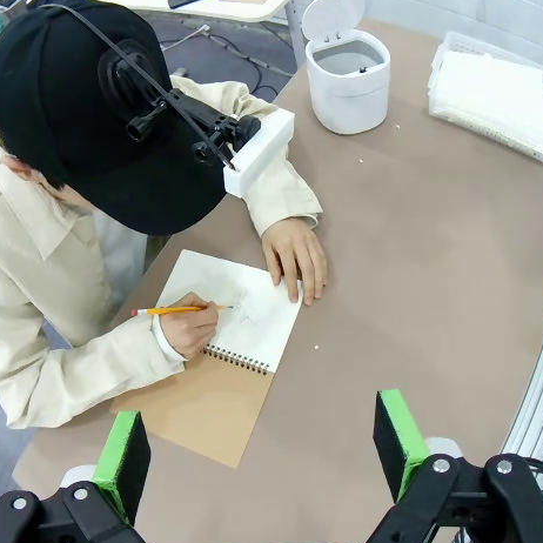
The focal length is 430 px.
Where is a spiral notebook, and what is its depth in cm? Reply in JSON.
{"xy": [234, 348], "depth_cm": 59.6}
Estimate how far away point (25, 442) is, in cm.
152.8
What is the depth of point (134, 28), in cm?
29.6
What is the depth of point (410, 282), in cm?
57.3
